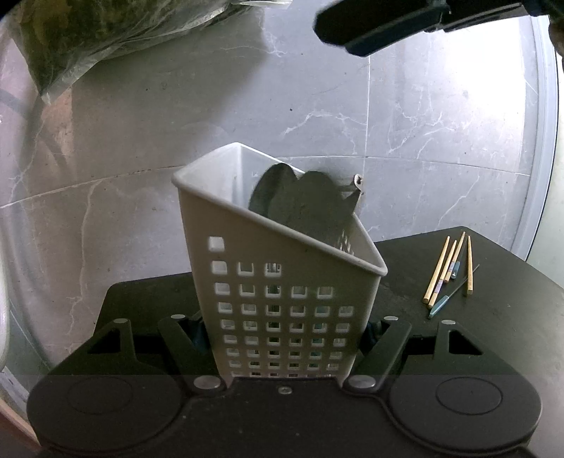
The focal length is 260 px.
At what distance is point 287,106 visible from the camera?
0.909 ft

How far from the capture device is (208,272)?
0.093 meters

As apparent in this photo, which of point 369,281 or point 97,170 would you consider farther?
point 97,170

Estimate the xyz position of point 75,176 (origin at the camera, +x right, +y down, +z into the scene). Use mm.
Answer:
(-235, -72, 224)

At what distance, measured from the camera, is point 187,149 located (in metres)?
0.263

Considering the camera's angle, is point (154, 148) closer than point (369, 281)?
No

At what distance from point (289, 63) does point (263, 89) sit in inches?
1.77

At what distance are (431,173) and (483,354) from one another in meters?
0.417

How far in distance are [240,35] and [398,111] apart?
0.791ft

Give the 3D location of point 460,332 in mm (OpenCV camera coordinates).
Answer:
(65, 34, 76)

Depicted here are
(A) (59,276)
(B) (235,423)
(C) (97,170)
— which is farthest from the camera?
(A) (59,276)

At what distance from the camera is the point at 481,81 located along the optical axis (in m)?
0.345

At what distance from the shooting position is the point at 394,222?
1.347 ft

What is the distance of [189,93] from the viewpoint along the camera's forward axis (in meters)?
0.235

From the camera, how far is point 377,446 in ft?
0.119

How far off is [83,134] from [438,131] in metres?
0.510

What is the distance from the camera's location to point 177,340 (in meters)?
0.080
